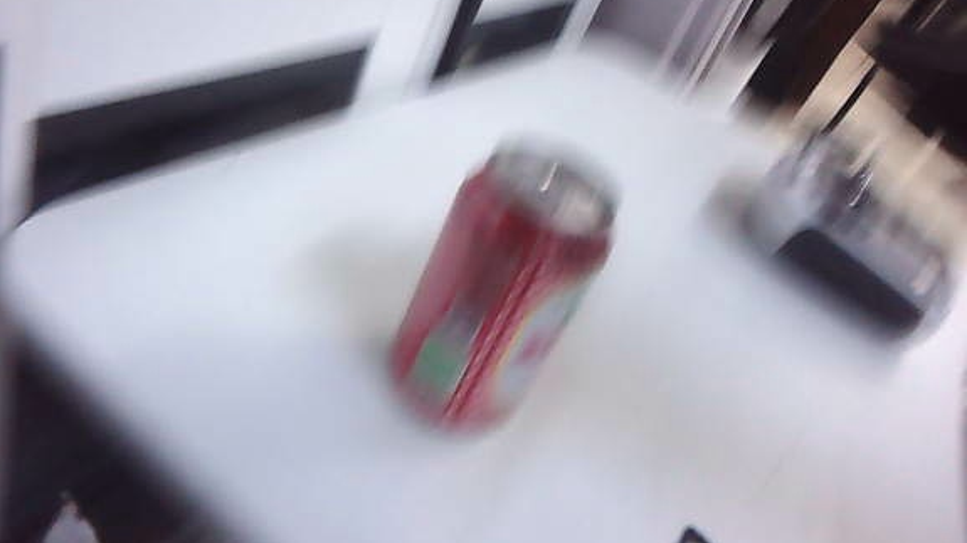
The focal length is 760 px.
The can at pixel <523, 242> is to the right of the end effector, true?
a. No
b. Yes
b
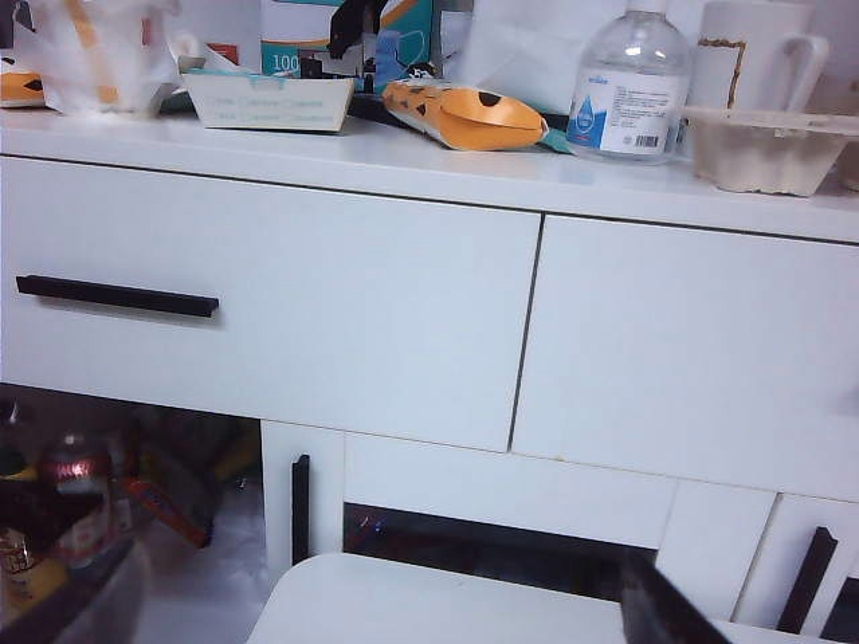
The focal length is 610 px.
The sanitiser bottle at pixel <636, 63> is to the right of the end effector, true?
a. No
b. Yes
b
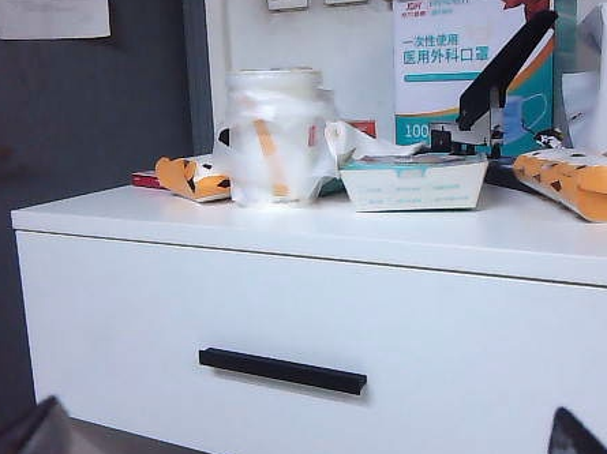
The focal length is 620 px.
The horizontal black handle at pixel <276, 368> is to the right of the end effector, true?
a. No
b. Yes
a
